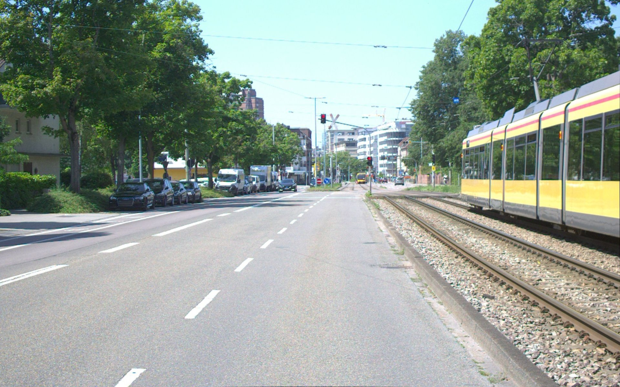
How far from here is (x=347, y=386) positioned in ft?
26.7

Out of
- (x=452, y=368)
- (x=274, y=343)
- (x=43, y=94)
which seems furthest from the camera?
(x=43, y=94)

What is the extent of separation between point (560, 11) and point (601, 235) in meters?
51.9

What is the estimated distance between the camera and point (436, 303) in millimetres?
13850

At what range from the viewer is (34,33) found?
52.5m

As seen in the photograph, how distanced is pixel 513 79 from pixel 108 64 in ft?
102

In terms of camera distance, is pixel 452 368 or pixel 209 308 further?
pixel 209 308

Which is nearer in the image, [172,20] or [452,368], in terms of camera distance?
[452,368]

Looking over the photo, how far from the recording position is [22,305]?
42.6 feet

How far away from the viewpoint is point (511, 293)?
48.1 feet

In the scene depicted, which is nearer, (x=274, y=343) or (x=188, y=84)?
(x=274, y=343)

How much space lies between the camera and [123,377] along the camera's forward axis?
8362 millimetres

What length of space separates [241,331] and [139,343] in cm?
135

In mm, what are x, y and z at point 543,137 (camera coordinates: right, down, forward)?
(6230, -1371, 29223)

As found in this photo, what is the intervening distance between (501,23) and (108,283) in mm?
62942

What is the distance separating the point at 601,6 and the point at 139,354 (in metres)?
70.0

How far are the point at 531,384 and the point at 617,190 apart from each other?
12.8 meters

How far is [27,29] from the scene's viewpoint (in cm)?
5202

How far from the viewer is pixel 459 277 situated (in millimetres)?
16299

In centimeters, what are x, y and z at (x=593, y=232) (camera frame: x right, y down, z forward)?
(631, 94, 2449)

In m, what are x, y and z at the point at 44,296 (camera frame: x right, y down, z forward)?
(-3.33, 1.35, 14.00)

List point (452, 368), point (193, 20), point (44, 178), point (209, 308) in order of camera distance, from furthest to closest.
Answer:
point (193, 20)
point (44, 178)
point (209, 308)
point (452, 368)

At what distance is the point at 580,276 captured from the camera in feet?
57.6
